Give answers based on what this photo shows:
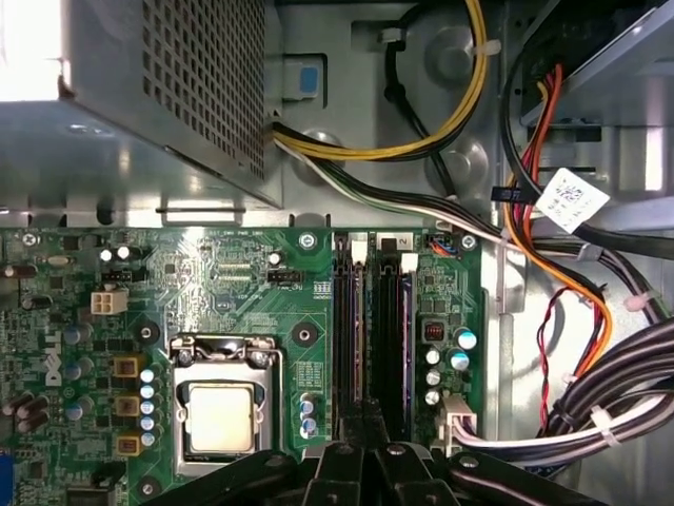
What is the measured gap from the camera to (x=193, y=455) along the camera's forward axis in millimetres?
191

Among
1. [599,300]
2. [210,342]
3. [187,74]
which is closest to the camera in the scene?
[187,74]

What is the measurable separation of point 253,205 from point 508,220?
0.11 metres

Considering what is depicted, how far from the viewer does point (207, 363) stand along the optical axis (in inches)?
7.46

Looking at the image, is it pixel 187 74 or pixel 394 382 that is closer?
pixel 187 74

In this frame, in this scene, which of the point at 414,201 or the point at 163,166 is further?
the point at 414,201

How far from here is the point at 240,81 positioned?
129mm

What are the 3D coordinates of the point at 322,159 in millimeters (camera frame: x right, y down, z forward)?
(-5, -42, 179)

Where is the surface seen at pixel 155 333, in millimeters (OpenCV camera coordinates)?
(-84, 36, 195)

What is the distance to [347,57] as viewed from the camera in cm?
19.8

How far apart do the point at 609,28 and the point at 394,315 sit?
122mm

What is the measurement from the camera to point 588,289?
0.17 metres

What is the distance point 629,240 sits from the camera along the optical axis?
0.369ft

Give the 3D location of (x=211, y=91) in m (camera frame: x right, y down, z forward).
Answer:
(-0.031, -0.041, 0.103)

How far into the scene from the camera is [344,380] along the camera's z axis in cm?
18.2

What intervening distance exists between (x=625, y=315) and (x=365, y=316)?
0.431 ft

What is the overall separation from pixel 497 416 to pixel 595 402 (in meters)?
0.07

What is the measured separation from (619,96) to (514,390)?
0.429ft

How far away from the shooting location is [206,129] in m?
0.10

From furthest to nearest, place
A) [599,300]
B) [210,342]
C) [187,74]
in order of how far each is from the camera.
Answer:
[210,342], [599,300], [187,74]

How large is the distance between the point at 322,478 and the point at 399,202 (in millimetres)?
125

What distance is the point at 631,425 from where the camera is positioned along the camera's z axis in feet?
0.39

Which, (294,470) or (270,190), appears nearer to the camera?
(294,470)
